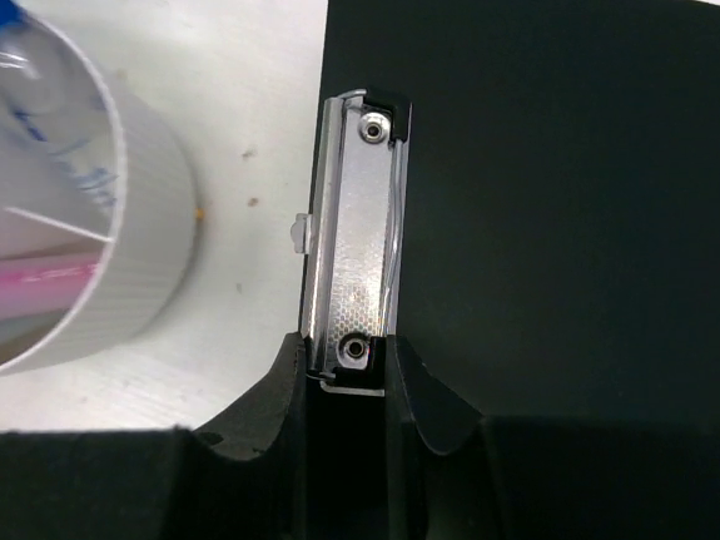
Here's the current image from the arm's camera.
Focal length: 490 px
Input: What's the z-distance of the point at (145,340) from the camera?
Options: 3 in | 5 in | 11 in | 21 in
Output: 11 in
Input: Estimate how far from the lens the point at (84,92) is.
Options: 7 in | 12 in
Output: 7 in
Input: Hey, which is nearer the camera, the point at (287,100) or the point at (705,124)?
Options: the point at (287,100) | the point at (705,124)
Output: the point at (705,124)
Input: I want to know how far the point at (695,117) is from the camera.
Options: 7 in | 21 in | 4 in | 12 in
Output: 7 in
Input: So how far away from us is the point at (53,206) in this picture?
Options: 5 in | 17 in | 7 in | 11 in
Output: 7 in
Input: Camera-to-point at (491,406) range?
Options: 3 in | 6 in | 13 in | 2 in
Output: 6 in
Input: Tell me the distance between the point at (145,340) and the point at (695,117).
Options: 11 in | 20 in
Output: 11 in
